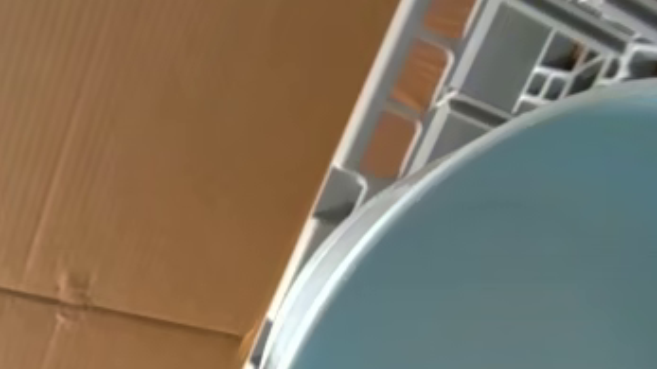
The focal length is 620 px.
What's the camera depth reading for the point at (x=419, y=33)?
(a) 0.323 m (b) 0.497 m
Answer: a
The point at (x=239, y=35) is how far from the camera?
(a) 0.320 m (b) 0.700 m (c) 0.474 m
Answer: c
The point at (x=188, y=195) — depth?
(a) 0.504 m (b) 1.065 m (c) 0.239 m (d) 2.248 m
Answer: a
